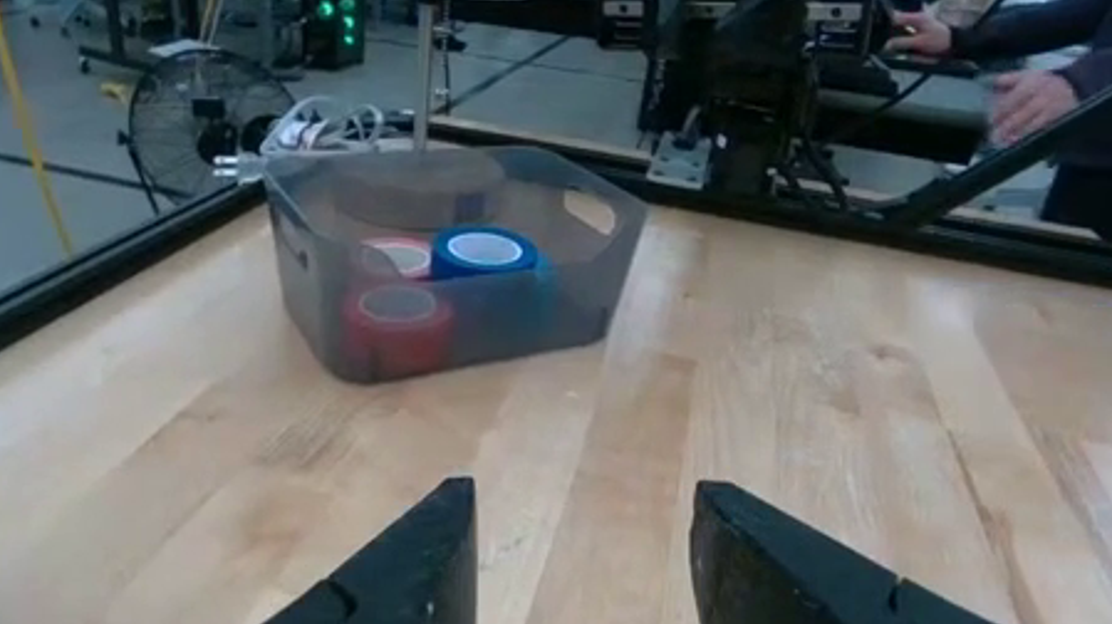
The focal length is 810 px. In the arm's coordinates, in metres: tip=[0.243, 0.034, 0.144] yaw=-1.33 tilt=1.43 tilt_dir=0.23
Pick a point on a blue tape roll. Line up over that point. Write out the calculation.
Blue tape roll: pixel (474, 248)
Going straight down, the gripper lands: below the image
Error right in the image ≈ -0.020 m
Error up in the image ≈ 0.348 m
Image right, in the arm's axes = (cos(yaw), sin(yaw)) = (cos(-1.33), sin(-1.33)) = (0.238, -0.971)
Image up, in the arm's axes = (-sin(yaw), cos(yaw)) = (0.971, 0.238)
Move = error right × image right + error up × image up = -0.020 × (0.238, -0.971) + 0.348 × (0.971, 0.238) = (0.333, 0.102) m
Goal = tip + move = (0.243, 0.034) + (0.333, 0.102) = (0.576, 0.136) m
Length of the move = √(0.333² + 0.102²) = 0.348 m
Lined up already (within 0.02 m)? 0.348 ≥ 0.02, so no
